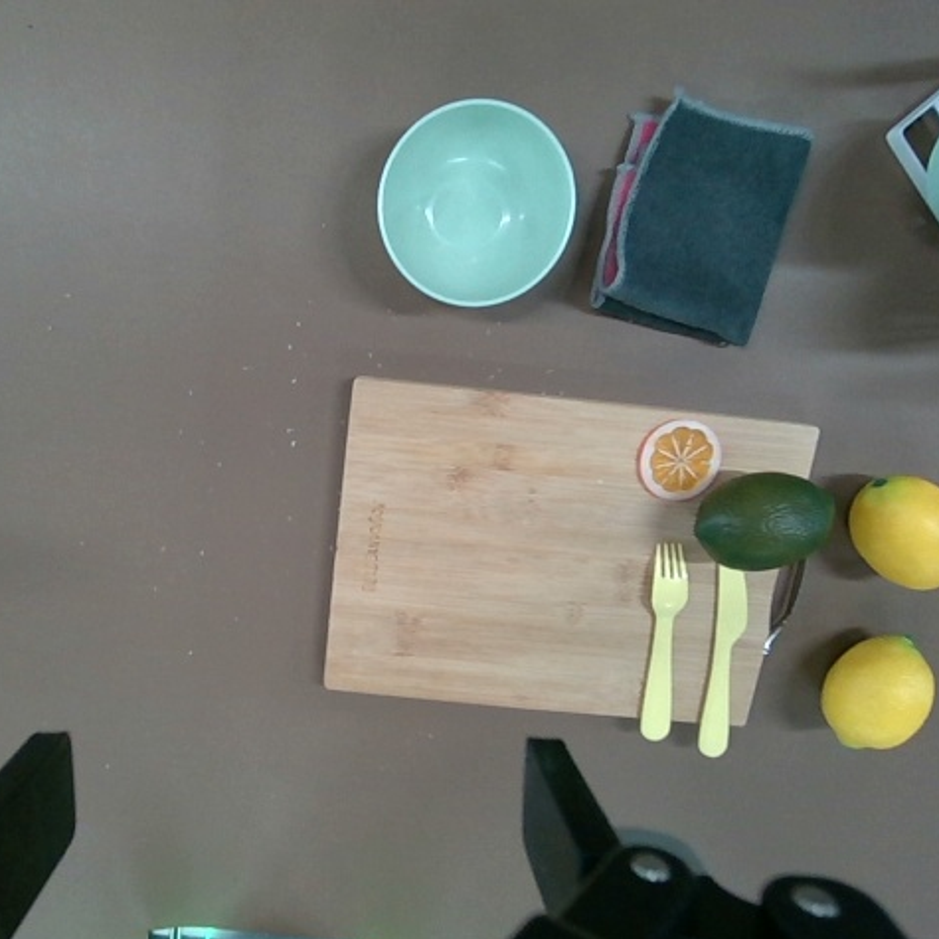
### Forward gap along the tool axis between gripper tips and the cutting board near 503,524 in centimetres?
38.6 cm.

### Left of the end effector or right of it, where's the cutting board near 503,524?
Right.

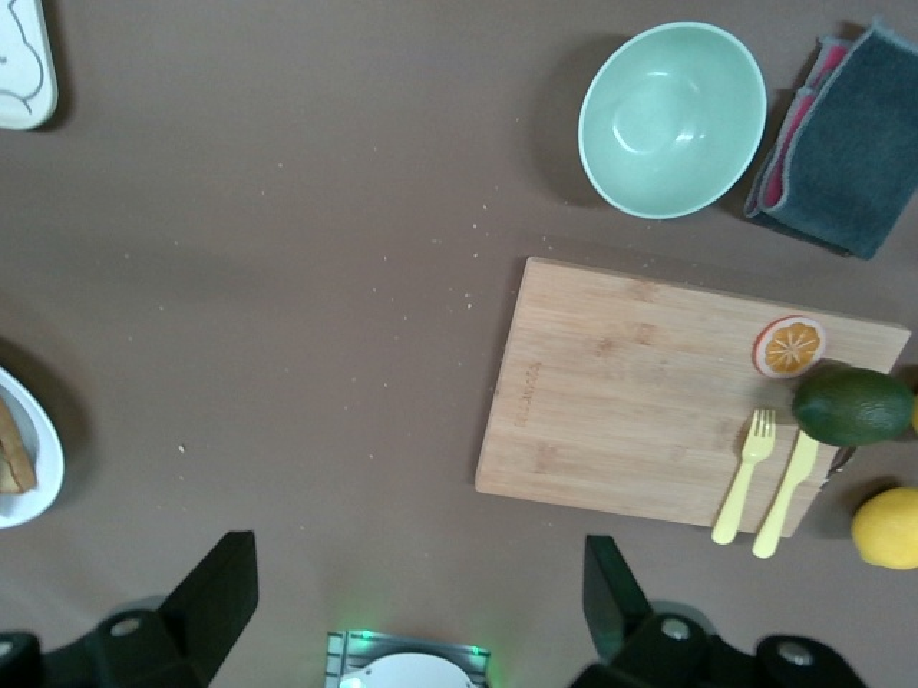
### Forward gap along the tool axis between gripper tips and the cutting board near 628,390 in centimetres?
32.5 cm.

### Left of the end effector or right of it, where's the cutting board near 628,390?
Right.

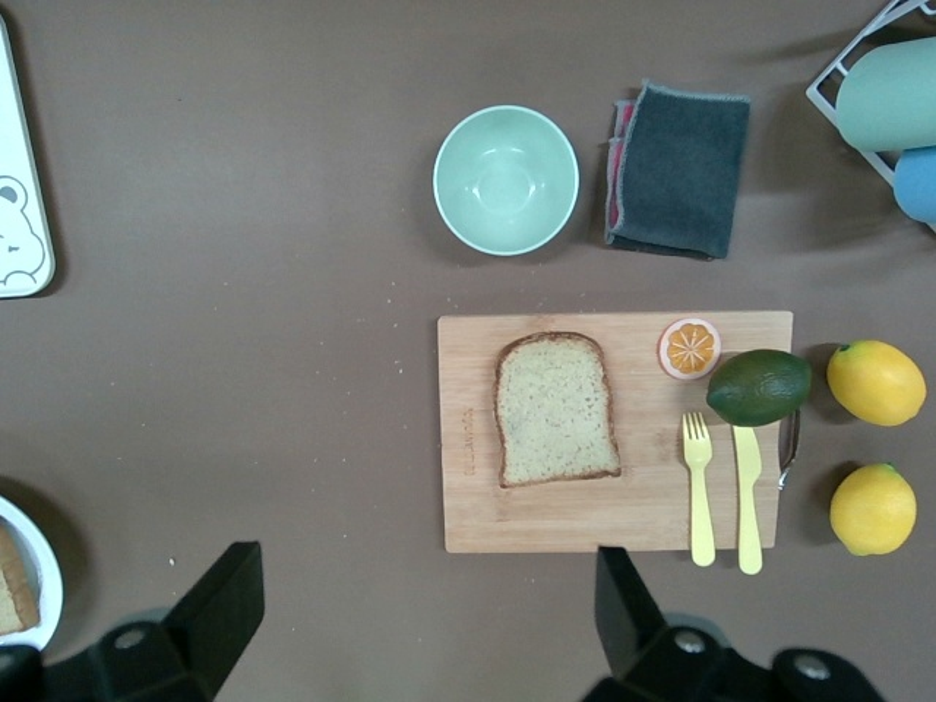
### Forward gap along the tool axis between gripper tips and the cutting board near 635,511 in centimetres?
37.7 cm.

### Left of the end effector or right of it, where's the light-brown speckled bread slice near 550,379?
Right.

